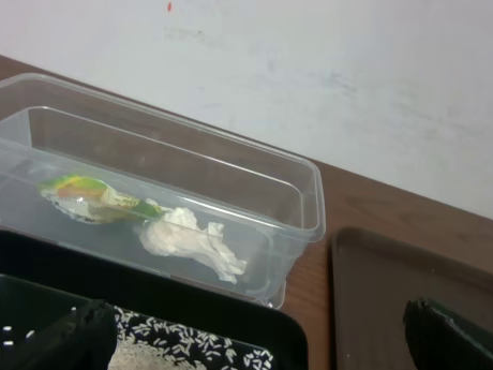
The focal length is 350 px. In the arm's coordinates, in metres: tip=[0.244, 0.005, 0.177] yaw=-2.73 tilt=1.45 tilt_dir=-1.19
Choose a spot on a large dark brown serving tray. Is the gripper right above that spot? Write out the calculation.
Large dark brown serving tray: at (388, 272)
Where the gripper would land: below the image
Offset right in the image ≈ 0.225 m
Offset up in the image ≈ 0.242 m
Image right, in the arm's axes = (cos(yaw), sin(yaw)) = (cos(-2.73), sin(-2.73)) = (-0.916, -0.400)
Image up, in the arm's axes = (-sin(yaw), cos(yaw)) = (0.400, -0.916)
Move = offset right × image right + offset up × image up = 0.225 × (-0.916, -0.400) + 0.242 × (0.400, -0.916) = (-0.109, -0.312) m
Goal = tip + move = (0.244, 0.005) + (-0.109, -0.312) = (0.135, -0.307) m
Distance to move = √((-0.109)² + (-0.312)²) = 0.330 m
Lined up (within 0.02 m)? 0.330 ≥ 0.02, so no
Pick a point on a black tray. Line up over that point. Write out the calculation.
Black tray: at (4, 279)
Where the gripper would land: below the image
Offset right in the image ≈ -0.149 m
Offset up in the image ≈ 0.127 m
Image right, in the arm's axes = (cos(yaw), sin(yaw)) = (cos(-2.73), sin(-2.73)) = (-0.916, -0.400)
Image up, in the arm's axes = (-sin(yaw), cos(yaw)) = (0.400, -0.916)
Move = offset right × image right + offset up × image up = -0.149 × (-0.916, -0.400) + 0.127 × (0.400, -0.916) = (0.187, -0.057) m
Goal = tip + move = (0.244, 0.005) + (0.187, -0.057) = (0.431, -0.052) m
Distance to move = √(0.187² + (-0.057)²) = 0.195 m
Lined up already (within 0.02 m)? 0.195 ≥ 0.02, so no
